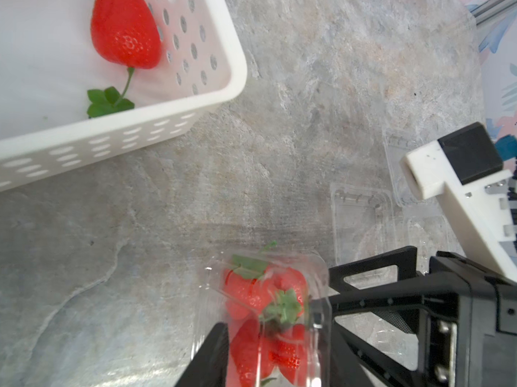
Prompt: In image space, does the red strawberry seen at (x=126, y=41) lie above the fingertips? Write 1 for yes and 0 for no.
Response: 1

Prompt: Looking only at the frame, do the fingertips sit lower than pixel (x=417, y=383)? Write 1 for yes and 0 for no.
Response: 0

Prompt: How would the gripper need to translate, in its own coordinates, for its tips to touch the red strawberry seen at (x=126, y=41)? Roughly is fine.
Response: 9cm to the left, 10cm up and 10cm forward

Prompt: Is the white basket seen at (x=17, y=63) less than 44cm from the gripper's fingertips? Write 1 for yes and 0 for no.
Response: 1

